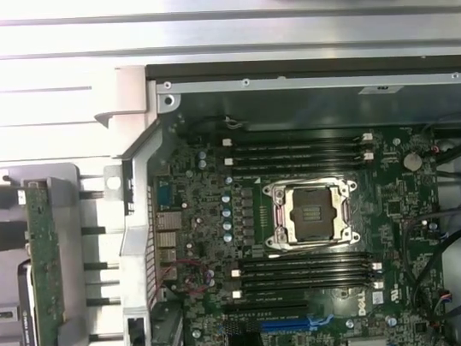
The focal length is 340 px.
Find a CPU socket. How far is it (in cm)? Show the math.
Position in the image: (310, 206)
Edge pixels: (274, 216), (349, 211)
Apparent size = sqrt((349 - 274)^2 + (216 - 211)^2) = 75 px
Real size: about 8.1 cm
Depth = focal length * real size / apparent size = 340 * 8.1 / 75 = 36.7 cm
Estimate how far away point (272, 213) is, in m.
0.36
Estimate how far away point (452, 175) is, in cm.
37.5
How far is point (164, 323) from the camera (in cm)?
29.3
